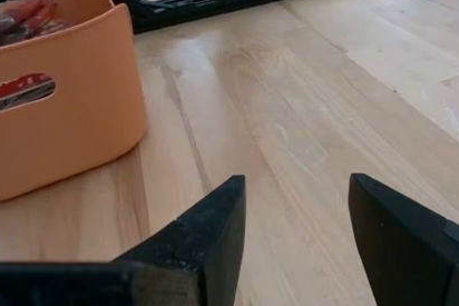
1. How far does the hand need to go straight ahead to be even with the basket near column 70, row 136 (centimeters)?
14.5
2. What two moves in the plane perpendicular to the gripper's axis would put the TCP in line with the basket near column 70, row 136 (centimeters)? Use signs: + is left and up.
14.9, -4.3
